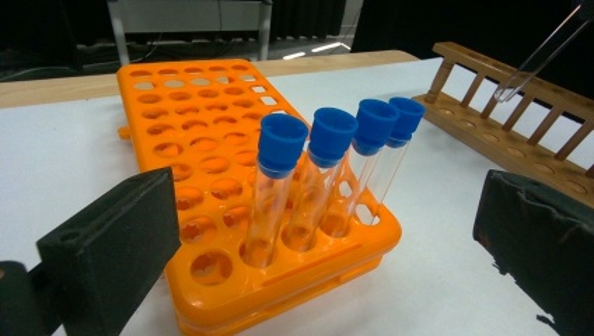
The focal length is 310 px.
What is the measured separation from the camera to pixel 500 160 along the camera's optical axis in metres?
0.328

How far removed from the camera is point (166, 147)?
0.649 feet

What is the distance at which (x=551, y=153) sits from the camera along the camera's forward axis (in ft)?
1.110

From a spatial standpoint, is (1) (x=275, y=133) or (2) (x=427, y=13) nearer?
(1) (x=275, y=133)

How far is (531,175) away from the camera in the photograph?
31.0cm

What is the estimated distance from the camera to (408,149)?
0.328m

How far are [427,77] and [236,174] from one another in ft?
1.432

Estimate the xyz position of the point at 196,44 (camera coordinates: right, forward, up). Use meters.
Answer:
(-0.679, 2.049, 0.842)

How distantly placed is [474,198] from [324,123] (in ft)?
0.771

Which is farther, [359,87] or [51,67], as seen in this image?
[51,67]

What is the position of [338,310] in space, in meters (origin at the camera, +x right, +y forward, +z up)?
(0.024, 0.180, -0.084)

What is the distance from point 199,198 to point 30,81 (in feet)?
1.075

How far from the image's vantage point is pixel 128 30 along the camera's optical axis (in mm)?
1432

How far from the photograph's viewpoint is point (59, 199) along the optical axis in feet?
0.684

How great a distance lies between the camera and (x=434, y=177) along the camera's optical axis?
29.6 cm

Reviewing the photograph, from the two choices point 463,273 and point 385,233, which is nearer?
point 385,233

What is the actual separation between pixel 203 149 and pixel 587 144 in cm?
49.0

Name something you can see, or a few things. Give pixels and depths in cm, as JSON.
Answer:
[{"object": "wooden rack", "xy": [513, 151], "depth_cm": 33.1}]
